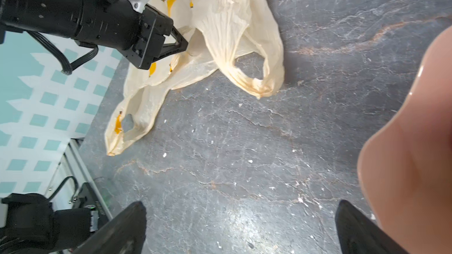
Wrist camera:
The distance from the fingertips to the pink plate at (404, 163) is 129 mm.
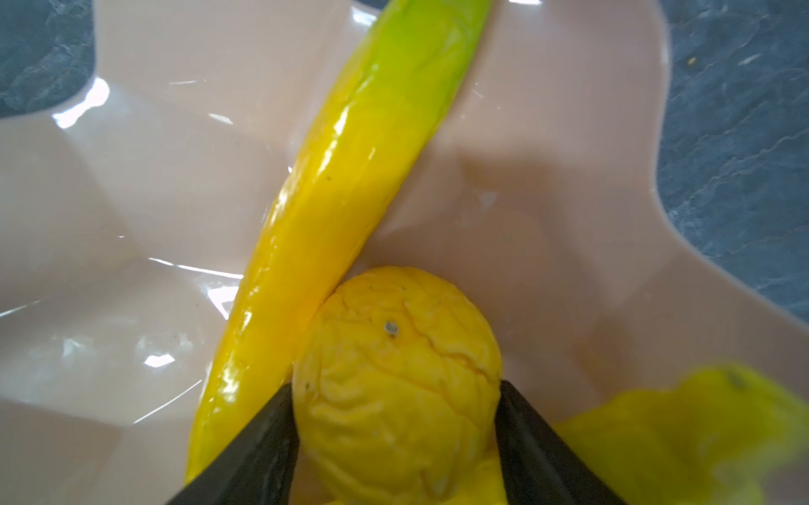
The distance from the fingertips to the wrinkled yellow-orange tangerine at (393, 385) is 27 mm.
